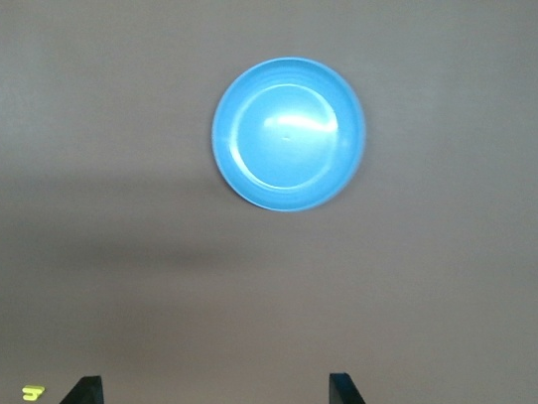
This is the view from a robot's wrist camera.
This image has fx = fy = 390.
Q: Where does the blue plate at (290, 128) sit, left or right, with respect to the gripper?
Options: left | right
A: right
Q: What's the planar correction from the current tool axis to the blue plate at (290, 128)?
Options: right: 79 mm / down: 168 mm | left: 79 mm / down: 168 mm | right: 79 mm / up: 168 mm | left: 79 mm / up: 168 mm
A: right: 79 mm / up: 168 mm
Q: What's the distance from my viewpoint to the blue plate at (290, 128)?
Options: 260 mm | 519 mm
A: 519 mm
